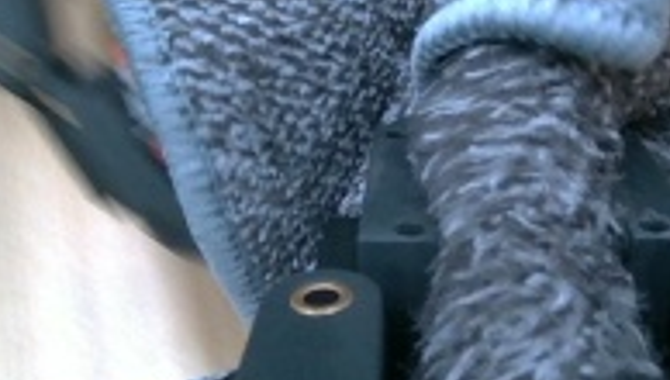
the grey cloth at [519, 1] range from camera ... 81 millimetres
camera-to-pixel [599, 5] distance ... 78 millimetres
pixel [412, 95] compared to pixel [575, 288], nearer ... pixel [575, 288]
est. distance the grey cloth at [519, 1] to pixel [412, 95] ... 19 millimetres
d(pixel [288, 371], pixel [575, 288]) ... 27 millimetres
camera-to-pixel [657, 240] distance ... 74 millimetres
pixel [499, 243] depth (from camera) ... 73 millimetres
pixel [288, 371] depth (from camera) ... 64 millimetres
